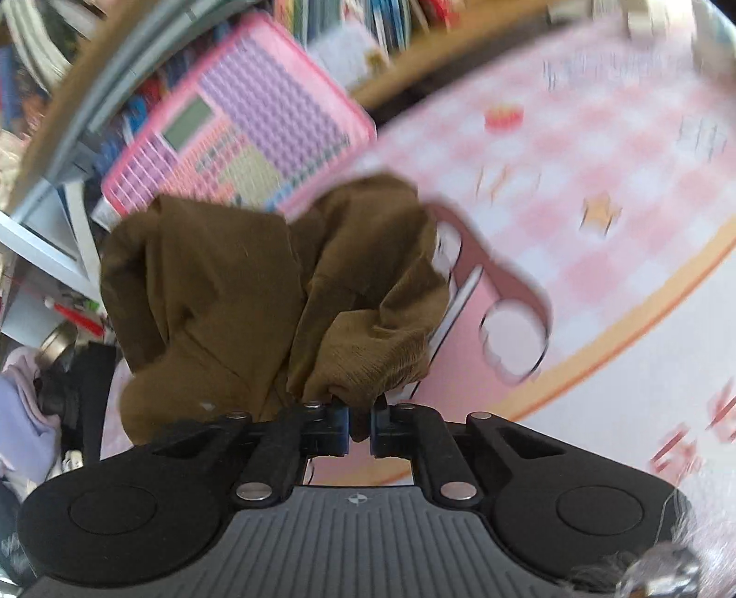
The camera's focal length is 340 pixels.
* **the point at (252, 430) range from camera:** 8.4cm
* **the point at (102, 341) minus the point at (465, 71) depth:** 23.1cm
* **farther of the point at (629, 242) and the point at (114, 471):** The point at (629, 242)
* **viewer distance to the point at (551, 144):** 21.6cm
* **the point at (478, 220) range from camera:** 22.3cm
* **true distance the point at (114, 471) to the point at (102, 341):** 72.4cm
